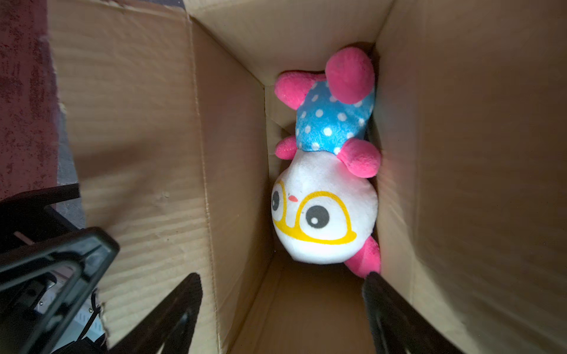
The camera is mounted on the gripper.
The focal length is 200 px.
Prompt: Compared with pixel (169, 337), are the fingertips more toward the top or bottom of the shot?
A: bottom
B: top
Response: B

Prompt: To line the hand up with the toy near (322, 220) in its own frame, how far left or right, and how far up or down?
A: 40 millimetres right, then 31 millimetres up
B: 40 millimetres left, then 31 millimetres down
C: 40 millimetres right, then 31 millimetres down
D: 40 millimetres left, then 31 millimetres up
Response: C

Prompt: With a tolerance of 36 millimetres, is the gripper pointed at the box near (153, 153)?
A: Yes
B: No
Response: B

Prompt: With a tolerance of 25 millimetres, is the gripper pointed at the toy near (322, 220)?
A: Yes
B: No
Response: B

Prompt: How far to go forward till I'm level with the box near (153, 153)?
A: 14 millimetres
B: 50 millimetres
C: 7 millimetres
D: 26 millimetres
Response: B

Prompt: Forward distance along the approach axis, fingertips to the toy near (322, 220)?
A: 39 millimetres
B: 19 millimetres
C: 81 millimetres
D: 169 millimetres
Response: C

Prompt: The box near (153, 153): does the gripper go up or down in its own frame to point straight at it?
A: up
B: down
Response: A

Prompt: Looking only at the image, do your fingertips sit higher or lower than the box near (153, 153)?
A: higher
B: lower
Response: B

